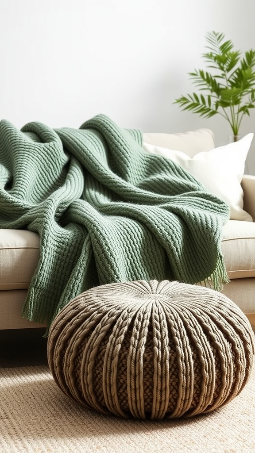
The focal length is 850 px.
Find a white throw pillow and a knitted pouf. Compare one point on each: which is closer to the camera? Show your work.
White throw pillow: pixel (216, 171), depth ≈ 302.6 cm
Knitted pouf: pixel (151, 348), depth ≈ 203.0 cm
Comparison: 203.0 < 302.6
Answer: knitted pouf
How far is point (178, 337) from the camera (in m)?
2.03
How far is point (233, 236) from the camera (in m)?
2.65
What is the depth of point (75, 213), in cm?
257.4
